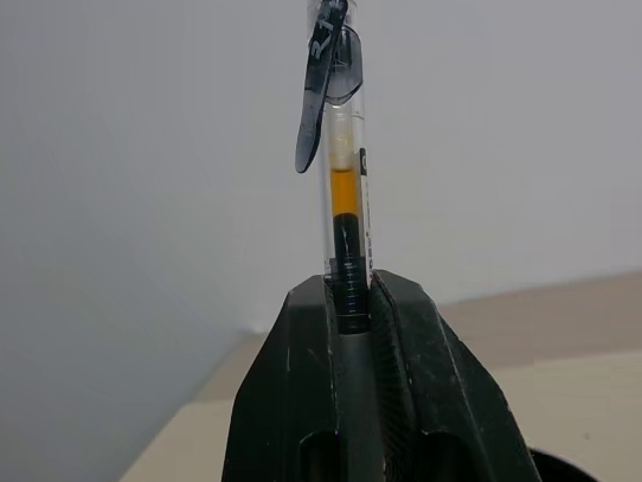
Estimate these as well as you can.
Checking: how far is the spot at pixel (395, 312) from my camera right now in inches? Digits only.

3.0

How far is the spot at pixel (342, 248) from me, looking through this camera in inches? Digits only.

3.7

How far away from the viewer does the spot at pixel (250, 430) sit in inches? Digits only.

2.4

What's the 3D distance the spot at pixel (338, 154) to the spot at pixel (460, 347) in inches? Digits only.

1.8

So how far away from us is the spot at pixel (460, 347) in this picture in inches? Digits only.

2.7

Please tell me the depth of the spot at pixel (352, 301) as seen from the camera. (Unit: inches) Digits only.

3.7

